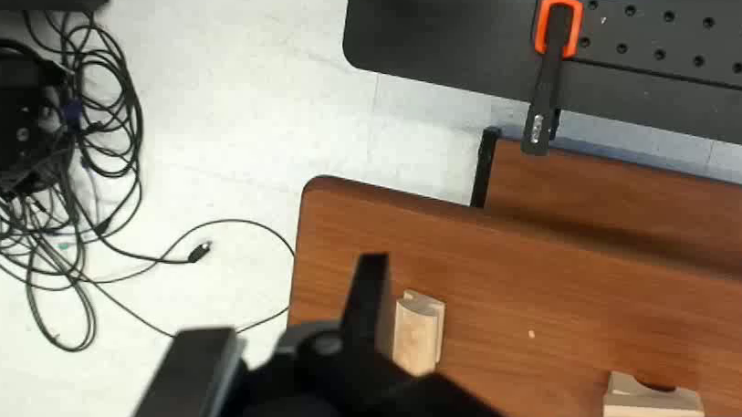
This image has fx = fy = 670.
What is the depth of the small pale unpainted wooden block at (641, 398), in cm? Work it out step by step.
Physical size ≈ 6.4 cm
Edge pixels: (604, 395), (701, 403)
Size in pixels = √((701 − 604)² + (403 − 395)²) = 97 px
Distance = focal length × physical size / size in pixels = 670 × 6.4 / 97 = 44.2 cm
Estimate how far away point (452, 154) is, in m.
1.261
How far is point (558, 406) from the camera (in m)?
0.504
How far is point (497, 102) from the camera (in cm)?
122.0
